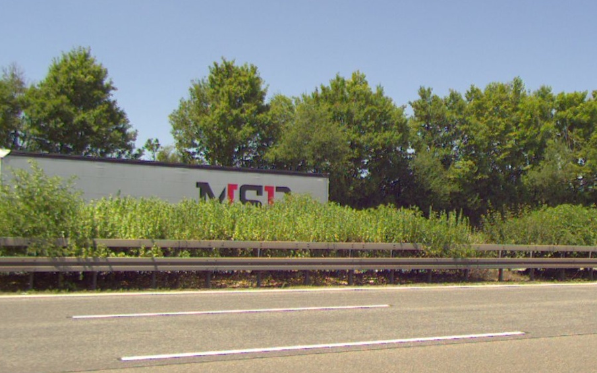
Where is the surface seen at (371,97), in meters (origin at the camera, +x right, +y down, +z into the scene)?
(5.15, -5.89, 45.14)

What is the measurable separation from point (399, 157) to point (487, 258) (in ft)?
92.8

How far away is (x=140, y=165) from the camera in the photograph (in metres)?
27.3

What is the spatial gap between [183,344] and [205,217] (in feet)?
31.1

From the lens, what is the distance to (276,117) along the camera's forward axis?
42.7 meters

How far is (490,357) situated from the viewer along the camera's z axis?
7.42 meters

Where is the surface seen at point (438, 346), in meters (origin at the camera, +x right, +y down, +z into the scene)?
(1.79, 1.96, 8.05)

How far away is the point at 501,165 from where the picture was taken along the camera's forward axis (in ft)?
165

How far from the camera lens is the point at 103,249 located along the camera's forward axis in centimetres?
1526

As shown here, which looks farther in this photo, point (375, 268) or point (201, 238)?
point (375, 268)

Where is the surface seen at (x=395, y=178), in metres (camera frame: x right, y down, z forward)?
(7.40, -0.61, 48.85)

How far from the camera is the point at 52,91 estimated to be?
121 feet

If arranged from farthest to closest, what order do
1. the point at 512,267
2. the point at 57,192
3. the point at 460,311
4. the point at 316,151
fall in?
the point at 316,151, the point at 512,267, the point at 57,192, the point at 460,311

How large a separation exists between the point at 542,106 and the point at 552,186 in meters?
7.10

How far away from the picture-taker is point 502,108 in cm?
5066

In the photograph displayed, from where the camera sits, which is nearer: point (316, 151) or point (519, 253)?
point (519, 253)

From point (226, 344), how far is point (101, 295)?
19.5 ft

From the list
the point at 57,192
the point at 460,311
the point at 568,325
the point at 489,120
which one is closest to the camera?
the point at 568,325

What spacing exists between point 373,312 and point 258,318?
2075mm

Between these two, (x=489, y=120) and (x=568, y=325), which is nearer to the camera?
(x=568, y=325)

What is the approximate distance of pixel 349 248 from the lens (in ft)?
61.8

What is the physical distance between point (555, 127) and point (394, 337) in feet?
173

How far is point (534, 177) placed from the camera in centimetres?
5056
